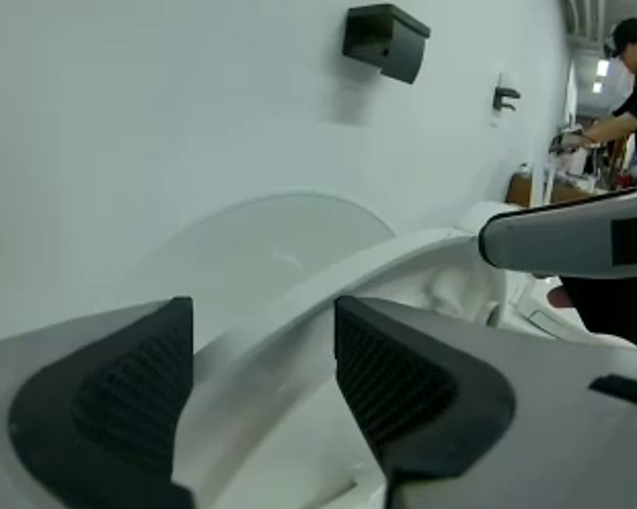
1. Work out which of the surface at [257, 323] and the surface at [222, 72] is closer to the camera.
surface at [257, 323]
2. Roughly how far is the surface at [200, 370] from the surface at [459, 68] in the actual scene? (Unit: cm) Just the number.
115
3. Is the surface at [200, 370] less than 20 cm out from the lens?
Yes.
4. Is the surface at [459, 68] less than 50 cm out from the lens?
No.
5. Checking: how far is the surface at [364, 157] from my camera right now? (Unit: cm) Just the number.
71
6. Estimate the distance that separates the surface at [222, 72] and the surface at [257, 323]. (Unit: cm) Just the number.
41
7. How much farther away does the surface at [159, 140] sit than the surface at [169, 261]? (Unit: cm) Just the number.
19
